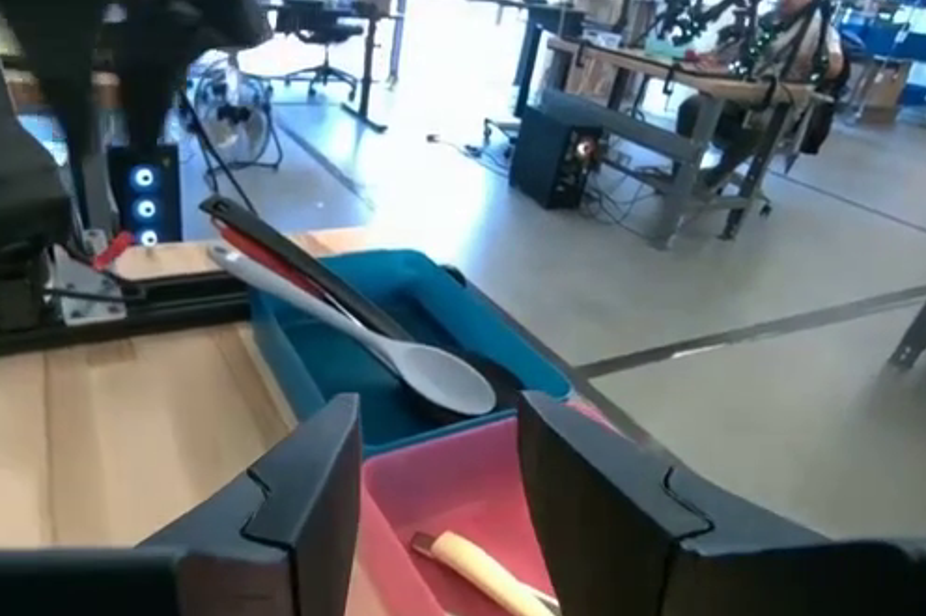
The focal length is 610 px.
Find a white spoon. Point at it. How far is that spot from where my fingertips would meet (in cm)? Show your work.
Where the fingertips would meet: pixel (451, 424), depth ≈ 10.9 cm
White spoon: pixel (439, 374), depth ≈ 49.0 cm
Forward = object depth − fingertip depth = 49.0 − 10.9 = 38.1 cm
Right of the fingertips ≈ 2.7 cm
Down from the fingertips ≈ 2.5 cm
Distance = √(forward² + right² + down²) = √(38.1² + 2.7² + 2.5²) = 38.3 cm
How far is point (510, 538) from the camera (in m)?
0.41
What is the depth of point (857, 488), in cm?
180.0
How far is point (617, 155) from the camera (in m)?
3.62
